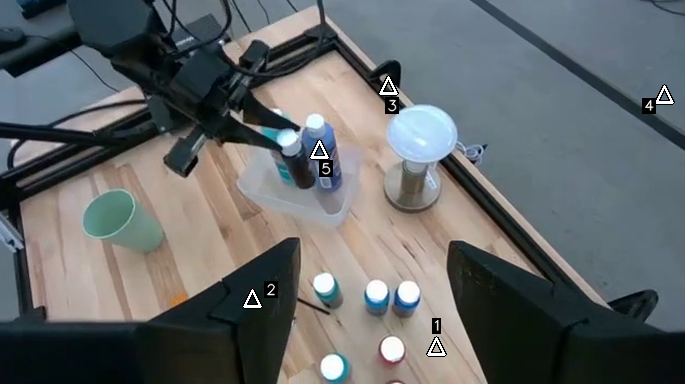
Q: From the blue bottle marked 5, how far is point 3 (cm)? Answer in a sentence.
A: The distance is about 29.7 cm.
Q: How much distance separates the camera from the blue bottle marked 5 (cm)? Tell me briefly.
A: Depth: 51.9 cm.
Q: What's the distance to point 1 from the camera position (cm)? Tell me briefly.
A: Around 49.7 cm.
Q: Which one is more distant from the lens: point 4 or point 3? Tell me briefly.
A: Point 4, by depth.
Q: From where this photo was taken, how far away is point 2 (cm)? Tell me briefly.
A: Looks like 6.7 cm.
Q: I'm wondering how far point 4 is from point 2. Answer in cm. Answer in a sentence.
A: My estimate is 239.7 cm.
